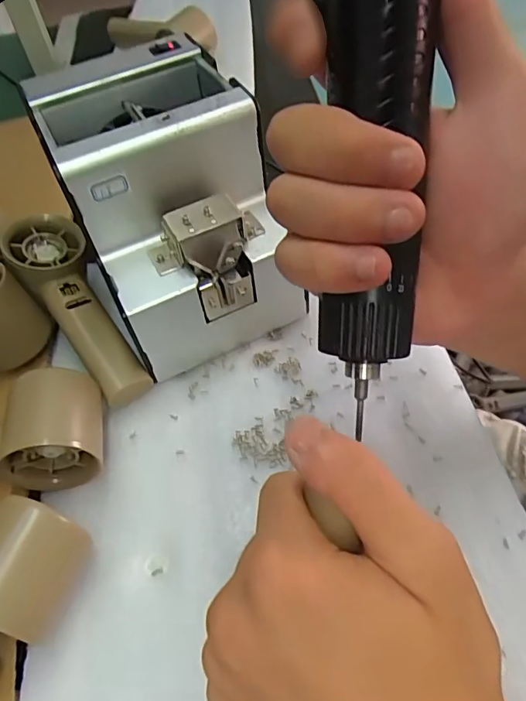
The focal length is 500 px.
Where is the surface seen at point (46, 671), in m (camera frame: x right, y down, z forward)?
(-0.110, 0.163, 0.255)

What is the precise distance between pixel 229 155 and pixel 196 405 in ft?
0.545

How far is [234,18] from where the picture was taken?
67.6 centimetres

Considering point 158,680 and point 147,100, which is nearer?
point 158,680

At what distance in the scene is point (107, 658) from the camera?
26.0 cm

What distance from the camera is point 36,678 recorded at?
25.3 cm

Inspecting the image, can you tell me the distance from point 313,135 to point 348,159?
1.5cm

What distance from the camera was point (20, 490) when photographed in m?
0.305

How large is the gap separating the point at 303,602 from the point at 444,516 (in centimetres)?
17.7

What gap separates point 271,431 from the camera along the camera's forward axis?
0.324 metres

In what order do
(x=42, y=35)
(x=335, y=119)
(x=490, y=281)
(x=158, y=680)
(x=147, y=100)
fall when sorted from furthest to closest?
(x=42, y=35) → (x=147, y=100) → (x=158, y=680) → (x=490, y=281) → (x=335, y=119)

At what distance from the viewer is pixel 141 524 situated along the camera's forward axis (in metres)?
0.298

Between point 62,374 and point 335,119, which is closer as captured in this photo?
point 335,119

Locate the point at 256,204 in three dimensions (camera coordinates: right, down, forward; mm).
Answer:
(-5, -100, 345)

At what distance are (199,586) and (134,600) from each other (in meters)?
0.036

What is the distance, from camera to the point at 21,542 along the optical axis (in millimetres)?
242

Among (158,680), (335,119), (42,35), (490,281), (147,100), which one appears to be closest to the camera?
(335,119)

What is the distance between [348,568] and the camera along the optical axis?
0.477 ft

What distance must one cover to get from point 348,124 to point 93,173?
0.182 metres

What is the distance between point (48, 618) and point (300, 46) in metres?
0.267

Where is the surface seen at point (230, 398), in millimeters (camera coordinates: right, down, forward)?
(-22, 33, 342)

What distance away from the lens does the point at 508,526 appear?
0.924ft

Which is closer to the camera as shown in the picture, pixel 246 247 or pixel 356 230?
pixel 356 230
